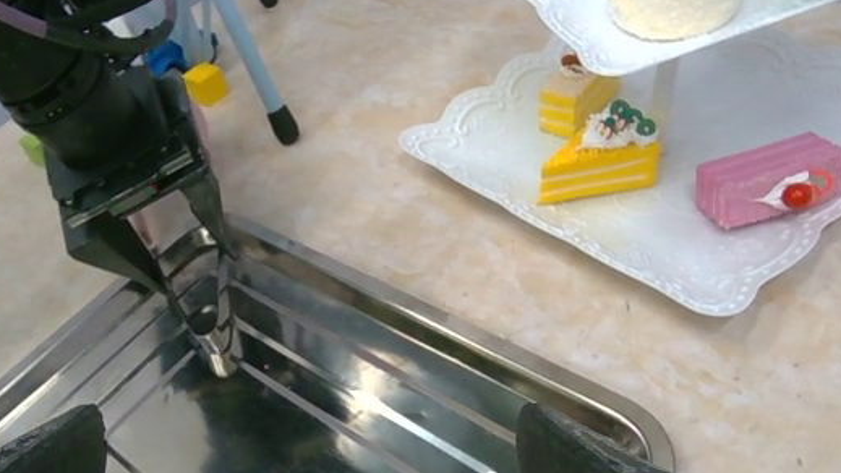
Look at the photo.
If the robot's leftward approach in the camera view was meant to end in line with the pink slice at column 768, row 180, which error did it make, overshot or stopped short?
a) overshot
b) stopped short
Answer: a
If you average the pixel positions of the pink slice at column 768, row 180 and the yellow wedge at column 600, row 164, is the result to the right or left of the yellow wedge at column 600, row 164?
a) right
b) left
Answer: a
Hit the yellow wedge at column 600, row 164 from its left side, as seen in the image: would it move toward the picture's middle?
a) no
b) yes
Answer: a
